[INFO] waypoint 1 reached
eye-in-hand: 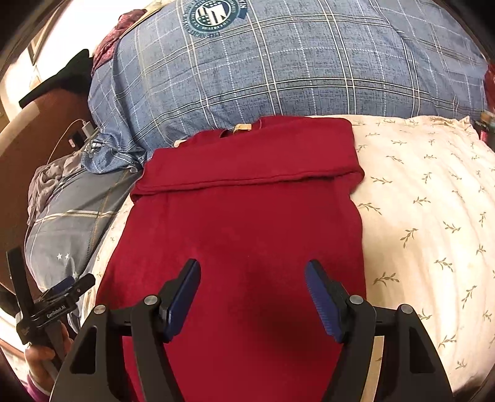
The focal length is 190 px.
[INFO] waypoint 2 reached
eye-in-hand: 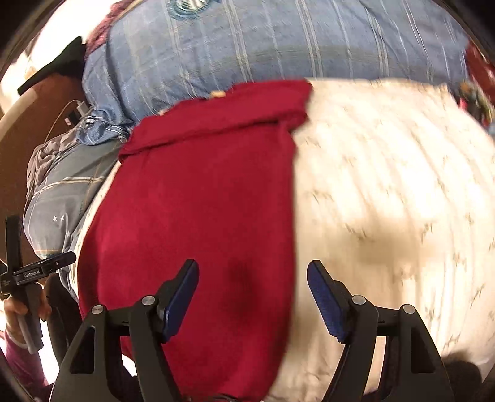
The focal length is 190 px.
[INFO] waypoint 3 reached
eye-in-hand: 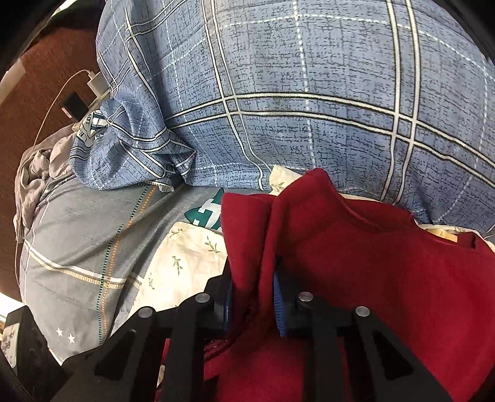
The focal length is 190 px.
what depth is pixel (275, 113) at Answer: 138 millimetres
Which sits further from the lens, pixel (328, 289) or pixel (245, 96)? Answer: pixel (245, 96)
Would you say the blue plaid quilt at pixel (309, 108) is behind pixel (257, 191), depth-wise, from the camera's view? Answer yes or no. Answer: no
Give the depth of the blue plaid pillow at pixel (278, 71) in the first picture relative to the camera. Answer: 299 millimetres
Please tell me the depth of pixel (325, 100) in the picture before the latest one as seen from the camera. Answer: 257 millimetres
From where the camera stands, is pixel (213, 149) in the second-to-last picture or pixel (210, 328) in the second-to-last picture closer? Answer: pixel (210, 328) in the second-to-last picture
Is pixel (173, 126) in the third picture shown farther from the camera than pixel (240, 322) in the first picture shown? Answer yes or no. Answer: yes
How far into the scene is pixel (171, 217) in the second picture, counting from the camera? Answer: 202 millimetres
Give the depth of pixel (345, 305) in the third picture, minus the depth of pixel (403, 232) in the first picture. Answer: -45 millimetres
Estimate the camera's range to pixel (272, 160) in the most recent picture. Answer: 184 millimetres
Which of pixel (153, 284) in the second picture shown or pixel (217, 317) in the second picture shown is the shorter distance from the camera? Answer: pixel (217, 317) in the second picture shown
